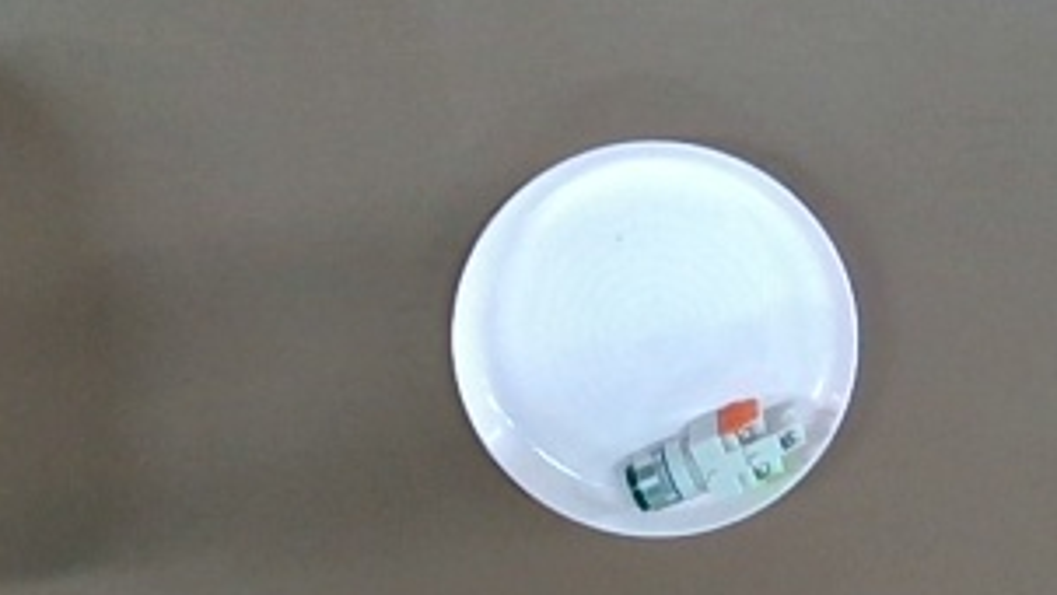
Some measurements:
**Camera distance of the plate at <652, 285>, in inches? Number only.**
24.7

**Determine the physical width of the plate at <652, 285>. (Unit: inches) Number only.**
7.2

